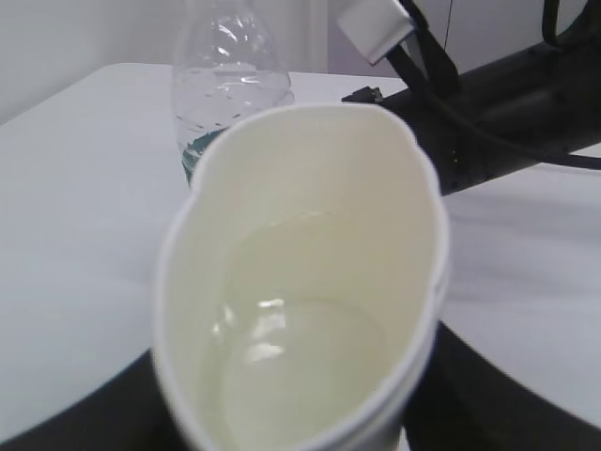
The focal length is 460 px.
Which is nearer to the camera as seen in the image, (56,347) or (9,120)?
(56,347)

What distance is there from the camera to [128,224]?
32.1 cm

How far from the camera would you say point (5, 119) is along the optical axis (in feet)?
1.549

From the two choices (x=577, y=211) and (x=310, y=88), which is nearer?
(x=577, y=211)

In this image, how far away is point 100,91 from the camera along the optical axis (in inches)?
20.62

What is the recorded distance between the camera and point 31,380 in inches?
8.69

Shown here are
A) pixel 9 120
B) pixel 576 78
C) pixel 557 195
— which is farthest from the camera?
pixel 9 120

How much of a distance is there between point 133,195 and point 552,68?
0.283 m

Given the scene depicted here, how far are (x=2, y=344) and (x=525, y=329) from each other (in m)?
0.269

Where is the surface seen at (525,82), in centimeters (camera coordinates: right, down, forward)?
(10.2, -5.8, 21.2)

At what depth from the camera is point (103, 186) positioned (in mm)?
362

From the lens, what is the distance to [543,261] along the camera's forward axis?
0.283 meters

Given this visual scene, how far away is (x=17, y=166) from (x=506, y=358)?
388 mm

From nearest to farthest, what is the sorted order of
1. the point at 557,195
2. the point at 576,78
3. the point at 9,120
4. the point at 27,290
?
the point at 576,78 < the point at 27,290 < the point at 557,195 < the point at 9,120

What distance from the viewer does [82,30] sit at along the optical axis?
54.1cm

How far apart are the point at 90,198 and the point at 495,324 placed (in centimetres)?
28.7

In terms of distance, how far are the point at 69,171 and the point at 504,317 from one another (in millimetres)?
339

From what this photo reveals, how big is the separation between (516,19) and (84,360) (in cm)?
161.8

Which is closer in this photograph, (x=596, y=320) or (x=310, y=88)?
(x=596, y=320)

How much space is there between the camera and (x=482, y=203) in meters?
0.335

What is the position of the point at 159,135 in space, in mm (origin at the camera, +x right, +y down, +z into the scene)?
(-131, -69, 430)

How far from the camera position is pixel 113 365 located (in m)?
0.228

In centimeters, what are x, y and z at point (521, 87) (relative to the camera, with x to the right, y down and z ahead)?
(10.1, -5.6, 21.2)
